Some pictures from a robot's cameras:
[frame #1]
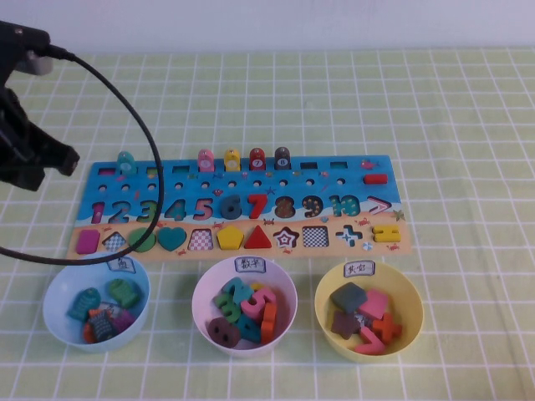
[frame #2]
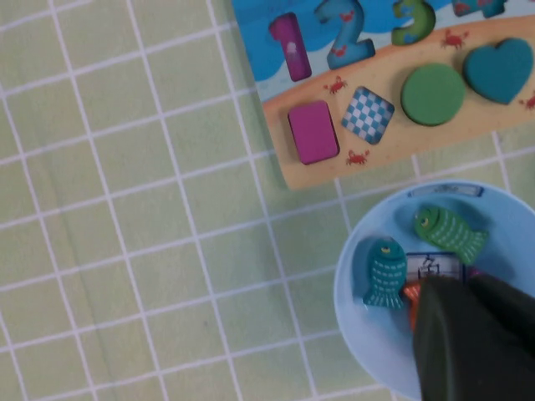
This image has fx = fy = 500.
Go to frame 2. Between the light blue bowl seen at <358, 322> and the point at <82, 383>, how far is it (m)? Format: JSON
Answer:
{"estimate_m": 0.186}
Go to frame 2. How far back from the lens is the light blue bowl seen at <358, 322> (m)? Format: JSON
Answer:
{"estimate_m": 0.292}
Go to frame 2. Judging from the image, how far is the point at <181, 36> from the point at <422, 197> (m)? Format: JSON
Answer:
{"estimate_m": 0.174}
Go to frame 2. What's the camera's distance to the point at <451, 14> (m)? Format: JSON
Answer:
{"estimate_m": 0.289}
